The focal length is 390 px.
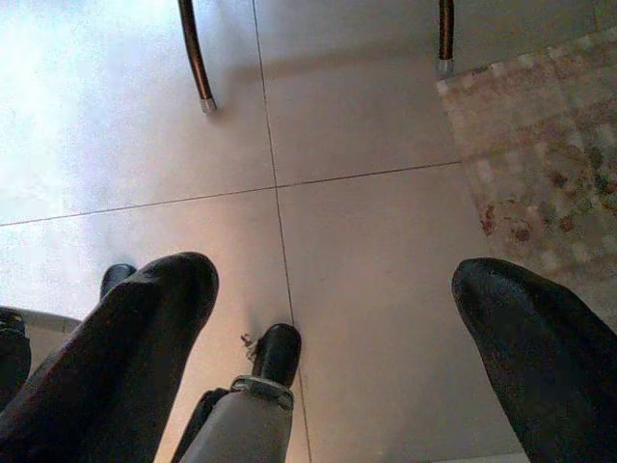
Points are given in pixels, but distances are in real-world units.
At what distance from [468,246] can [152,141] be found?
0.585 metres

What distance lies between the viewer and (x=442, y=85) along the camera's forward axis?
0.689 meters

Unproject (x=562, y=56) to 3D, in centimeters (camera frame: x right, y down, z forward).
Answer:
(44.9, -30.3, 68.5)

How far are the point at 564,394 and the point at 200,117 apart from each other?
70.5cm

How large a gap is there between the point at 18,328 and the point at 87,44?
0.596m

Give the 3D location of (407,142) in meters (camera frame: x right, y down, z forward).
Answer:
(0.172, -0.149, 0.681)

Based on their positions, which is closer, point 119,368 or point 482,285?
point 119,368

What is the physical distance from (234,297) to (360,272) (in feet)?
0.717

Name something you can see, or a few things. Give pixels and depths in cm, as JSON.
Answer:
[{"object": "pale floor tiles", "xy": [375, 124], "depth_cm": 68.2}, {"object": "patterned rug", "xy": [541, 145], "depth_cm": 67.6}]

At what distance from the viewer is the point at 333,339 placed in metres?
0.652

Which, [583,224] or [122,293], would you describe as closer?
[122,293]

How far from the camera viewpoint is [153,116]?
69.3 cm

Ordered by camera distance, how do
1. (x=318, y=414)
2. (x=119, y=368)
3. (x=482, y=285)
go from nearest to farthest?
(x=119, y=368) < (x=482, y=285) < (x=318, y=414)

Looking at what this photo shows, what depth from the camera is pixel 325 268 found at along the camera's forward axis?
0.662 meters

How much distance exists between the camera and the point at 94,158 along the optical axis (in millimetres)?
693

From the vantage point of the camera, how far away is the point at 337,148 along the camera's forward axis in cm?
67.8

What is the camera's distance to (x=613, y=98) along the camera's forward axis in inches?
26.55

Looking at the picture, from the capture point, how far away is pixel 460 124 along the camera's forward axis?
0.684 m
